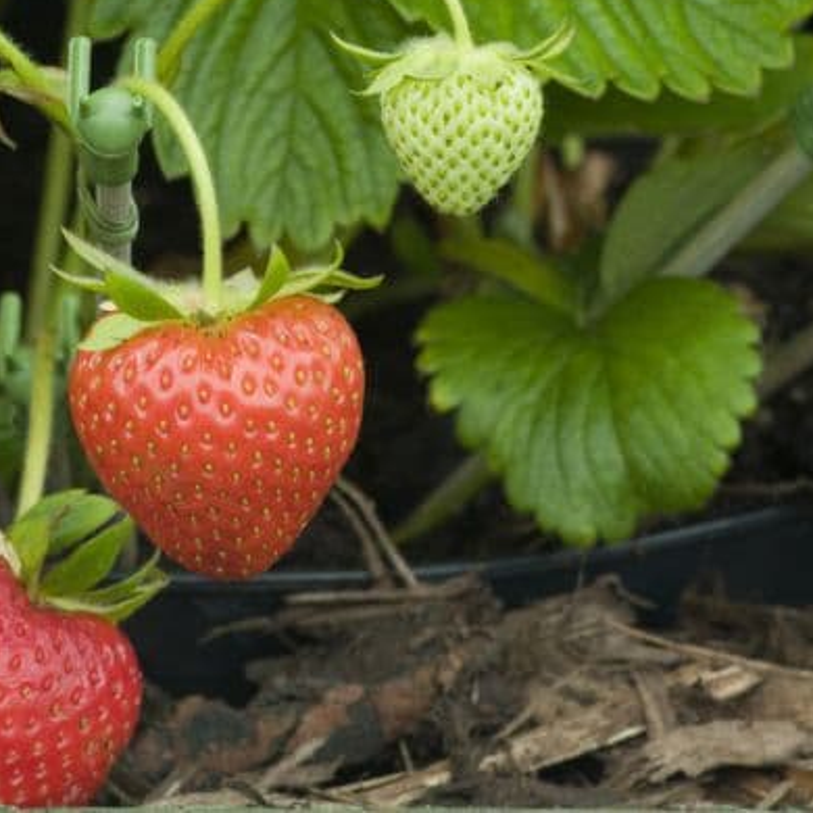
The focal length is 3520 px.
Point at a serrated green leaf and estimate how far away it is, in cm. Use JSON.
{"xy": [597, 399], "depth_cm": 53.4}
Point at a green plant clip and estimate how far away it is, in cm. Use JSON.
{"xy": [109, 142], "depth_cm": 40.9}
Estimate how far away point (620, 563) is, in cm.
54.8
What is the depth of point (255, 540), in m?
0.42
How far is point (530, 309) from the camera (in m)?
0.56
